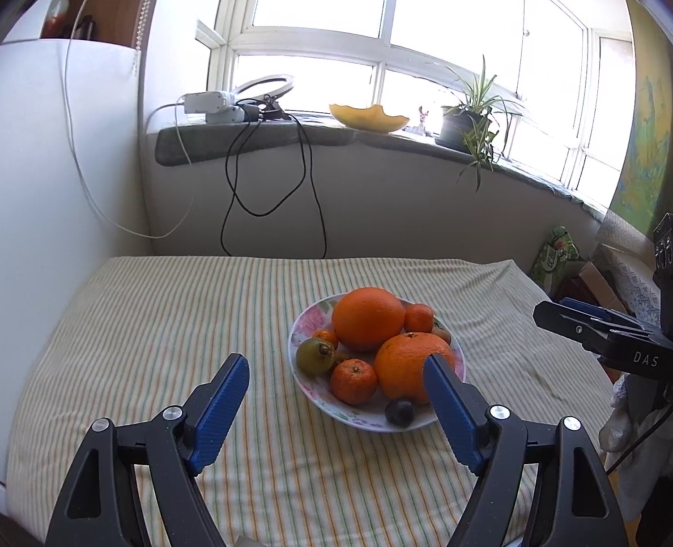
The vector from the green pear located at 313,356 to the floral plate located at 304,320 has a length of 0.065 meters.
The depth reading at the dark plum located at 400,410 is 0.183 meters.
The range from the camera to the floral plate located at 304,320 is 0.276 meters.
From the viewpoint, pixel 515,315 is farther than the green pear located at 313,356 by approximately 0.157 meters.
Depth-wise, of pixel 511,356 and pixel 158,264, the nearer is pixel 511,356.
